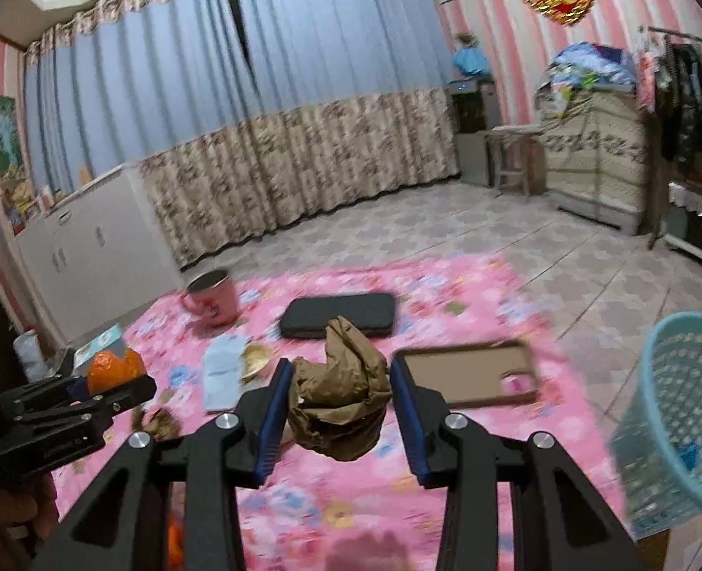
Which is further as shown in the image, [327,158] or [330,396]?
[327,158]

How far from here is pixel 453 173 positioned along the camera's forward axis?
9.111 feet

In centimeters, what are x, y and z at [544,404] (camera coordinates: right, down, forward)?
(17.2, 10.5, 21.4)

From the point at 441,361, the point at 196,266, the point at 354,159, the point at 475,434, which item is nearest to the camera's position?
the point at 475,434

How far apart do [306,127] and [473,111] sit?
1.486m

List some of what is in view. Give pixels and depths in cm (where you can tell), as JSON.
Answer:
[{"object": "light blue mesh trash basket", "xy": [683, 415]}, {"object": "orange peel", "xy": [111, 367], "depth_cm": 14.8}, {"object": "small gold wrapper", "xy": [256, 358], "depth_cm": 33.6}, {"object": "crumpled brown paper wad", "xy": [339, 395], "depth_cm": 10.1}]

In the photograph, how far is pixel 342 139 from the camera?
2.328 m

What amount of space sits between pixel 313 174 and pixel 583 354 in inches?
87.70

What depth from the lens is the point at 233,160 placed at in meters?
2.021

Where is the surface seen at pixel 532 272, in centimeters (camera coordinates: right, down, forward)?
(81.8, -5.6, 119.0)

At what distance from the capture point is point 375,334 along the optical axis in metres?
0.348

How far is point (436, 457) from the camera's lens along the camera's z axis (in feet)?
0.215

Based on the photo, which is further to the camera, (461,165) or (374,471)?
(461,165)

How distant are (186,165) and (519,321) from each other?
7.586 feet

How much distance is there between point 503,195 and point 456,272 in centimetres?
218.8

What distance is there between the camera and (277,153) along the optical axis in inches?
83.64

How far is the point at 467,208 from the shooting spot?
2.055 m

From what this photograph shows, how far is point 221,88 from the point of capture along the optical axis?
1744 millimetres
